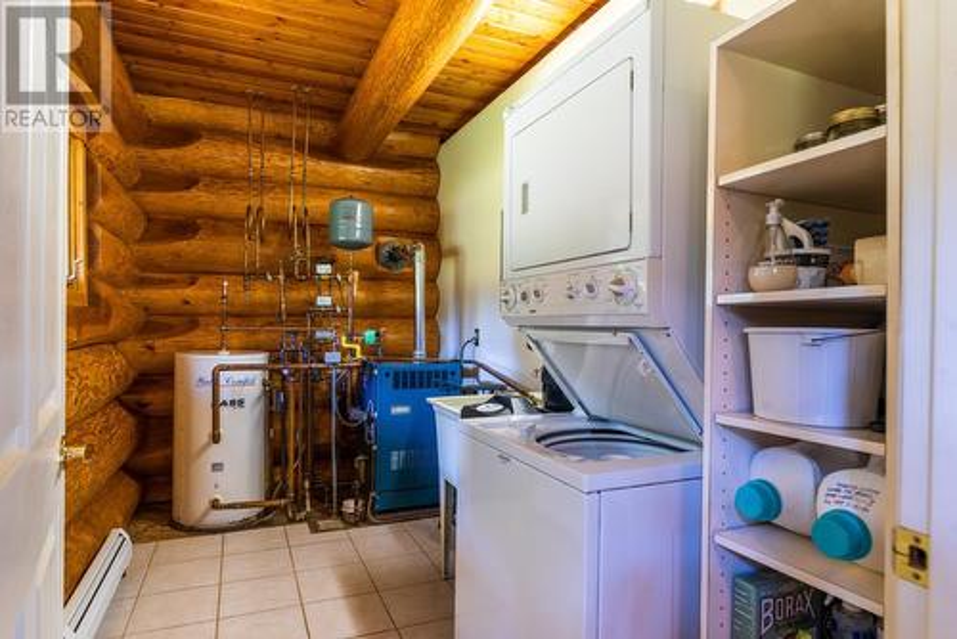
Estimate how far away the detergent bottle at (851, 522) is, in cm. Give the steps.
Opposite edges: (872, 459), (868, 568)
Real size ≈ 19.4 cm
Size in pixels = √((872 - 868)² + (568 - 459)²) = 109 px
Focal length ≈ 550 px
Distance = focal length · real size / size in pixels = 550 · 19.4 / 109 = 97.9 cm
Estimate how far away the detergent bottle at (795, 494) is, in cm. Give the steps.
Opposite edges: (748, 463), (857, 463)
Real size ≈ 22.9 cm
Size in pixels = 857 - 748 = 109 px
Distance = focal length · real size / size in pixels = 550 · 22.9 / 109 = 115.6 cm
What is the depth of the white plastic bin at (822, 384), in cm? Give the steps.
Opposite edges: (749, 378), (884, 378)
Real size ≈ 25.2 cm
Size in pixels = 884 - 749 = 135 px
Distance = focal length · real size / size in pixels = 550 · 25.2 / 135 = 102.7 cm
